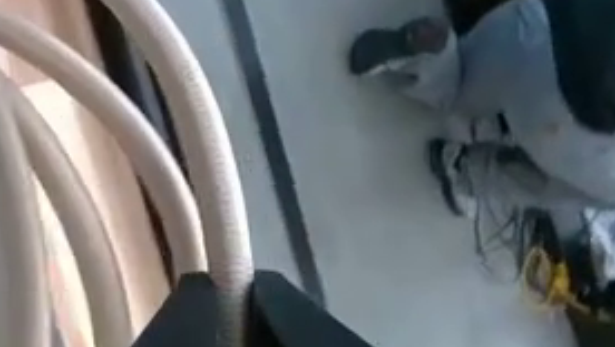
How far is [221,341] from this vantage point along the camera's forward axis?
0.084 meters

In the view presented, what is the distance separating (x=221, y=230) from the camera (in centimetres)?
11.0

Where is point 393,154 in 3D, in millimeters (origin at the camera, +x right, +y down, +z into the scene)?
(236, -54, 2179)

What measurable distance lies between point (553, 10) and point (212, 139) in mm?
2012

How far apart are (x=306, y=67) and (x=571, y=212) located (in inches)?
53.21

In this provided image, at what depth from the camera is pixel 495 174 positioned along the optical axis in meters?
2.254

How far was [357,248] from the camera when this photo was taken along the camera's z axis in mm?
1989

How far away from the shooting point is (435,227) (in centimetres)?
230.6

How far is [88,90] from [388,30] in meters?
2.049

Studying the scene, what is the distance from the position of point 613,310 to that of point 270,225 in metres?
1.679

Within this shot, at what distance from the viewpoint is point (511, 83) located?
6.738 ft

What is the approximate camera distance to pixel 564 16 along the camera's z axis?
77.30 inches

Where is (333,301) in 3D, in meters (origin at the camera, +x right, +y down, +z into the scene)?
(0.058, 0.328, 1.885)

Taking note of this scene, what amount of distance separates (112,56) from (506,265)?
2477mm

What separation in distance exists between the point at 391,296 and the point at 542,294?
0.947m

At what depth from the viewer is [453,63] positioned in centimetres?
216.8

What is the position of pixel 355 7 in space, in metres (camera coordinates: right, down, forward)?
(0.127, -0.477, 2.151)

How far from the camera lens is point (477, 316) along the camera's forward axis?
2.430 m
